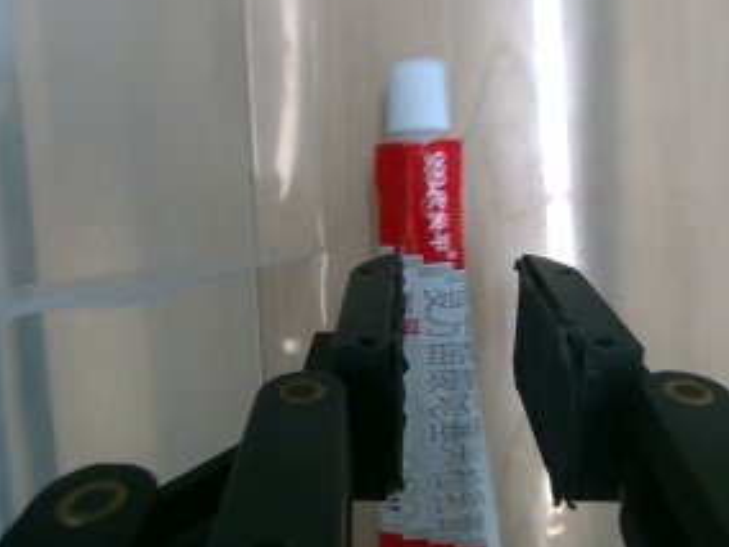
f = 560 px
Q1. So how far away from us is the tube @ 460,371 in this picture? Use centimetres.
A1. 9.6 centimeters

